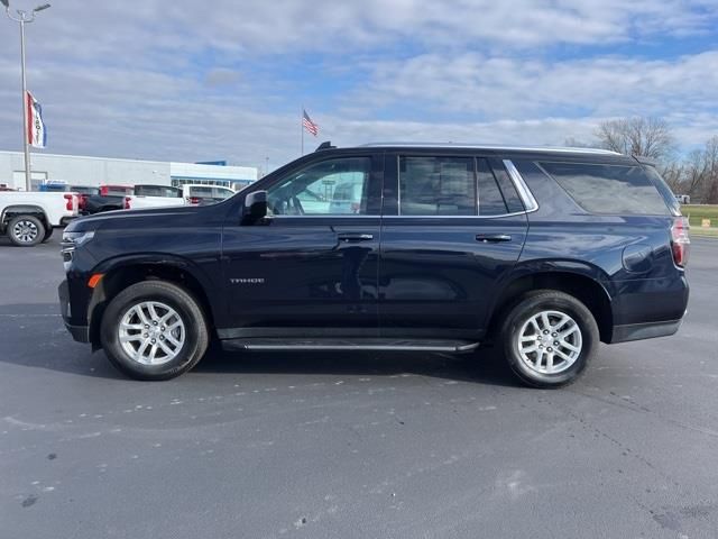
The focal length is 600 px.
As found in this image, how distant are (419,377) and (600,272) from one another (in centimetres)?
168

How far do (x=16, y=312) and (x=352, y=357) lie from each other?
14.8 ft

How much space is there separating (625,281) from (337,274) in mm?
2258

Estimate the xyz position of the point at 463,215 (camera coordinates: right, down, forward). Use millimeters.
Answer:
(831, -431, 4746)

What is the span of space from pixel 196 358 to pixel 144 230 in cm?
109

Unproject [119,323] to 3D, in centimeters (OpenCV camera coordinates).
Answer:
(-189, 43, 472)

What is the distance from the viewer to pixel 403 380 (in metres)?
4.98

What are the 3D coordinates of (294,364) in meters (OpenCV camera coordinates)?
(-0.58, 0.85, 5.35)

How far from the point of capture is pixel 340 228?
4.66 meters

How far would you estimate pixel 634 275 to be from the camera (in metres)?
4.70

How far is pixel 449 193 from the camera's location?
4812 millimetres

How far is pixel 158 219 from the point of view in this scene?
4.71 metres

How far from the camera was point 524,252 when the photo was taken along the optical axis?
464 centimetres

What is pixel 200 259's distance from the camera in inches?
183

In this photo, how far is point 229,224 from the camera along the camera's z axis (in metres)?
4.70

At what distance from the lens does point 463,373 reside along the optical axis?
521 cm

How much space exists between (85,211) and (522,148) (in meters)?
19.9

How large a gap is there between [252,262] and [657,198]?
10.8 ft
